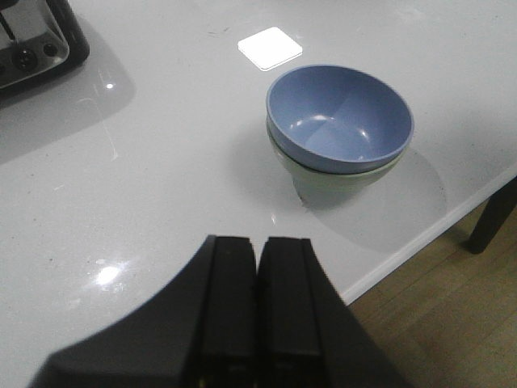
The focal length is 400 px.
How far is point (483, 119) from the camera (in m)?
0.445
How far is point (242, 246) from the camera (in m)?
0.110
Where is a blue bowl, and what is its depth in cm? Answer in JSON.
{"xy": [336, 119], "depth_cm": 42.2}
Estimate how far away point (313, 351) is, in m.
0.071
